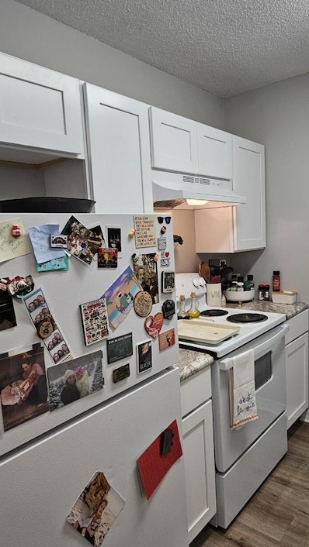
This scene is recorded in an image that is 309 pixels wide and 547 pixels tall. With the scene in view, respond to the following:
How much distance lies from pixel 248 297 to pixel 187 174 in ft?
3.54

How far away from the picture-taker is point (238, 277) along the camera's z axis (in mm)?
2791

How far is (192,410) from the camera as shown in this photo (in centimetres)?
155

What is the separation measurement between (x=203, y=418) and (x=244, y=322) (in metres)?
0.70

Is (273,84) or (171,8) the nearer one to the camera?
(171,8)

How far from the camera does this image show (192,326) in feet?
6.88

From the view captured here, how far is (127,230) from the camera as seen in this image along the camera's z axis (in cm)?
108

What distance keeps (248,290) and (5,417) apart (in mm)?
2137

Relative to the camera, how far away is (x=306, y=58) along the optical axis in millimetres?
2250

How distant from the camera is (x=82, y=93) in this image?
153 centimetres

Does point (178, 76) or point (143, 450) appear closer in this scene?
point (143, 450)

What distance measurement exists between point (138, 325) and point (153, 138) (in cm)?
110

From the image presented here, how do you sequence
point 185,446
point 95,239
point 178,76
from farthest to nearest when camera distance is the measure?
point 178,76 > point 185,446 > point 95,239

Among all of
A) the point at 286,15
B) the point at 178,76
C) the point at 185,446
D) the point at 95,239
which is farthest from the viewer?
the point at 178,76

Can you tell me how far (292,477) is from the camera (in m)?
2.12

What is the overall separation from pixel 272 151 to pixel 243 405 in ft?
6.19

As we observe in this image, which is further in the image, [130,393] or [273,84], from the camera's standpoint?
[273,84]

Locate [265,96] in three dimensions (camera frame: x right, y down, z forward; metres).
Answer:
(0.83, -1.33, 2.68)

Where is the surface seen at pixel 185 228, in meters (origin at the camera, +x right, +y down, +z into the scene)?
(0.24, -0.33, 2.67)

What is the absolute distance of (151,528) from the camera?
45.9 inches

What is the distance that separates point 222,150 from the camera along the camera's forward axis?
2.31 meters

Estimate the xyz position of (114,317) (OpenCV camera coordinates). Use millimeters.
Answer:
(-109, 123, 1035)

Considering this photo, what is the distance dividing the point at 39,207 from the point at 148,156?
2.73 feet
